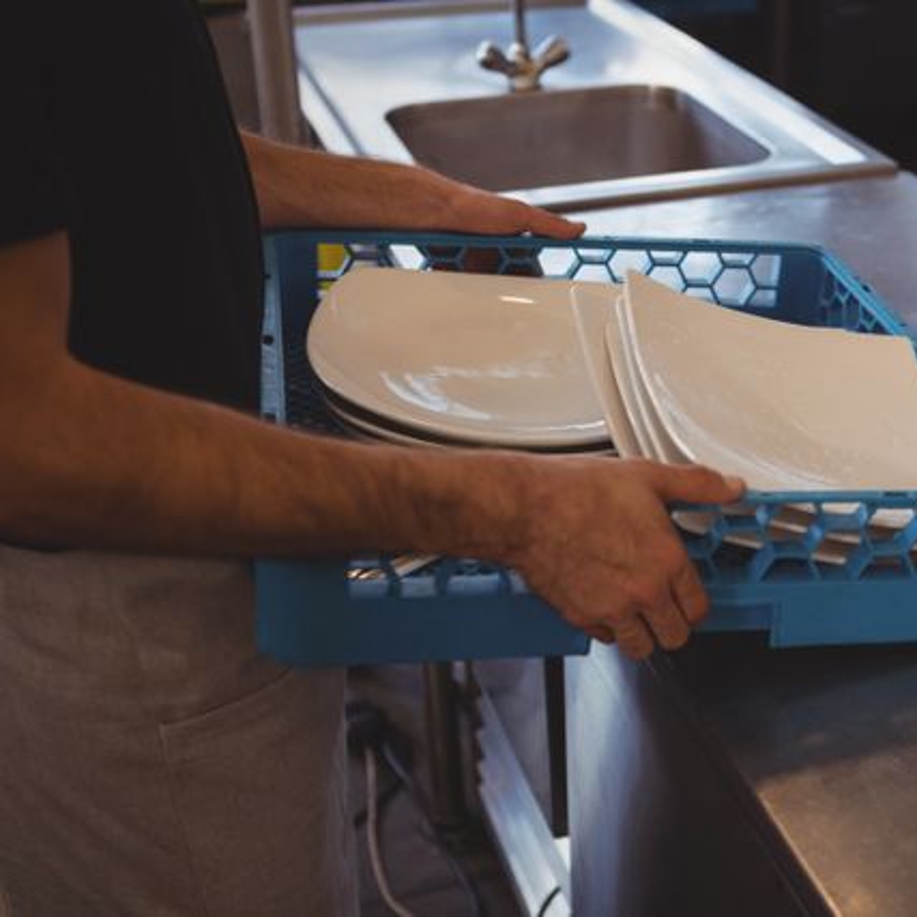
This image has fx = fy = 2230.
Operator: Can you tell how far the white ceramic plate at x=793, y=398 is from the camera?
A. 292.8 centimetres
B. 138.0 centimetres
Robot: B
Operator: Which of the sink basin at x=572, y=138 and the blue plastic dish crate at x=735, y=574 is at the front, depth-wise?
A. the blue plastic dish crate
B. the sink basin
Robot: A
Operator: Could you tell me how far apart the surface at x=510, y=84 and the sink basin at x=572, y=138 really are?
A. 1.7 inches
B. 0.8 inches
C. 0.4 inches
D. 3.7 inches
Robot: D
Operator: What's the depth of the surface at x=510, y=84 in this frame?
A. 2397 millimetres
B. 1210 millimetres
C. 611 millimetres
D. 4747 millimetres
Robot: A
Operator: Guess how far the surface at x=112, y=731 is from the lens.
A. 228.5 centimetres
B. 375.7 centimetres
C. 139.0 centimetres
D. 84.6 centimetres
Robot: C
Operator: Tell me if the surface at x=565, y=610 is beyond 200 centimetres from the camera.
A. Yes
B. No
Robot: B
